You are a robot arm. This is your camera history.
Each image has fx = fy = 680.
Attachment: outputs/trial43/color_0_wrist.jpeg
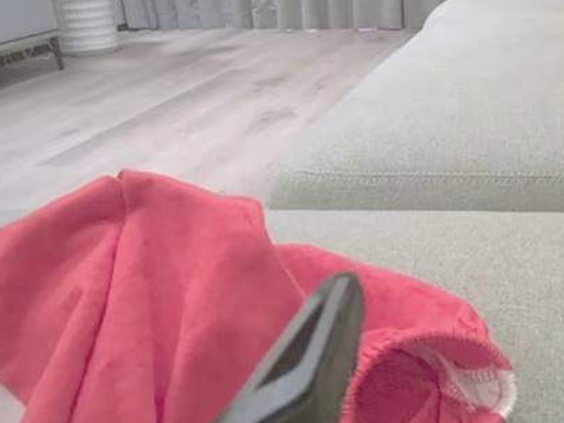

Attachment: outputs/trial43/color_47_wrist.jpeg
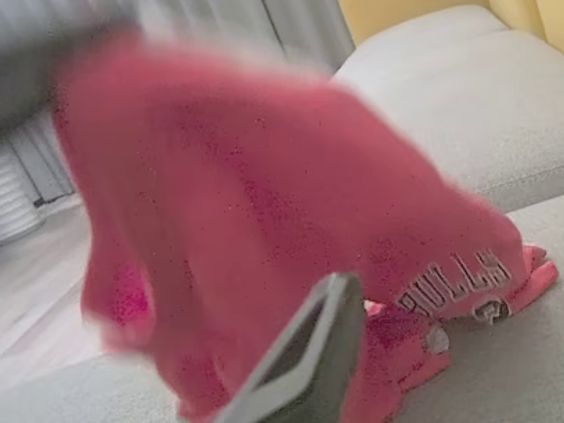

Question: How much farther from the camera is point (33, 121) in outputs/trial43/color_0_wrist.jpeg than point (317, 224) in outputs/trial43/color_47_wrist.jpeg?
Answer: 2.236 metres.

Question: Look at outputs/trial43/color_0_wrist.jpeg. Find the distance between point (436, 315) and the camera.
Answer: 0.263 metres.

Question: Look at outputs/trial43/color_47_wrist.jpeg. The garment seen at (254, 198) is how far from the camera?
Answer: 0.259 metres.

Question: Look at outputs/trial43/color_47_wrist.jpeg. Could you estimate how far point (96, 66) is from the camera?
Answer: 0.225 metres.

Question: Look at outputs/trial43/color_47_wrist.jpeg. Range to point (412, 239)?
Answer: 0.283 metres.

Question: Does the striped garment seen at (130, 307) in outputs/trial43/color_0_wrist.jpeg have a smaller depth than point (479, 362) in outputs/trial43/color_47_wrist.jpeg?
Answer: Yes.

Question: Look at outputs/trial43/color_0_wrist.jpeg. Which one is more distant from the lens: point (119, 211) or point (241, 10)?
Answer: Point (241, 10).

